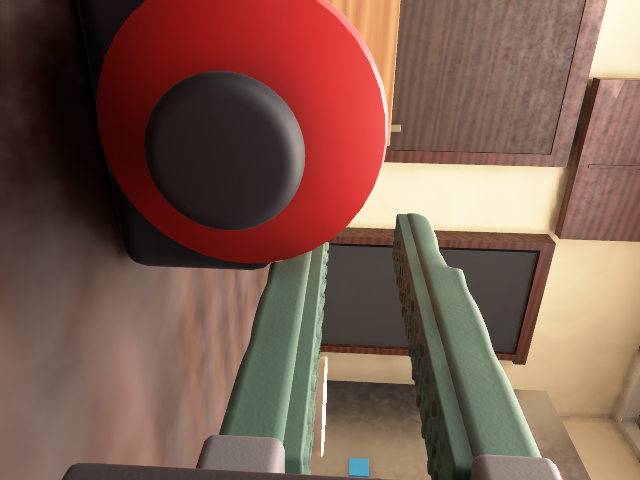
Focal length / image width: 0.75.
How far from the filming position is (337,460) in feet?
8.121

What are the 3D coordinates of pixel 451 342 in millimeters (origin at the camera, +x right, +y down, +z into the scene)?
(27, 21, 100)

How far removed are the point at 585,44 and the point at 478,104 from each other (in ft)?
1.845

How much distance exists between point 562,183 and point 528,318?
87.3 cm

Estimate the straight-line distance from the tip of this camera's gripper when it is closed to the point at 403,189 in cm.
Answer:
276.6

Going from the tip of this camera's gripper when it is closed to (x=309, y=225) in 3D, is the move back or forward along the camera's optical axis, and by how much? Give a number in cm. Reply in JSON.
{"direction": "back", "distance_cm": 5.1}

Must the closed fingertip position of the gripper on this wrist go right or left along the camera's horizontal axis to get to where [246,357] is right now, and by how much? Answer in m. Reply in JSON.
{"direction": "left", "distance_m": 0.029}

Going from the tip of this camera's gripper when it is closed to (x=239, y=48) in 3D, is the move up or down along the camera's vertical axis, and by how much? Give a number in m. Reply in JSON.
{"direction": "up", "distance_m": 0.037}

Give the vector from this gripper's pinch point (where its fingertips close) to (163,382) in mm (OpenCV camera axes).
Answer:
(-77, 59, 27)

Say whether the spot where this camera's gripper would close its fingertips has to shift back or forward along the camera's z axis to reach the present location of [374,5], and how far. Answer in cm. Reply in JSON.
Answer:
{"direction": "forward", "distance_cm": 102.0}

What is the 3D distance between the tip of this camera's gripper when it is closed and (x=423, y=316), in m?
0.062

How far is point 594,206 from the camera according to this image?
273.8 cm

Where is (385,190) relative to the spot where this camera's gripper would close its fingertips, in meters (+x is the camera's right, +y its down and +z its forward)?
(0.377, -0.294, 2.717)

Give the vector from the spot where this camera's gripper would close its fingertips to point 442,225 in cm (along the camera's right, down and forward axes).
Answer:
(73.7, -8.7, 279.5)

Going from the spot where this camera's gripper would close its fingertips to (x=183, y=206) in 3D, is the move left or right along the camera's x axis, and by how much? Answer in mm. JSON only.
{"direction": "left", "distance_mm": 42}

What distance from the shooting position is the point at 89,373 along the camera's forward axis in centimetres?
13.7

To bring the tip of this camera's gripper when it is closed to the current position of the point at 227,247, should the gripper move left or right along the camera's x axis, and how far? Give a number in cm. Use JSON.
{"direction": "left", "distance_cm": 3.7}

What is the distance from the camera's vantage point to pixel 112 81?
0.346ft

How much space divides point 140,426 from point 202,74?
5.35 inches

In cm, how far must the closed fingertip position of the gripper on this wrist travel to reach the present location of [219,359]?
15.6
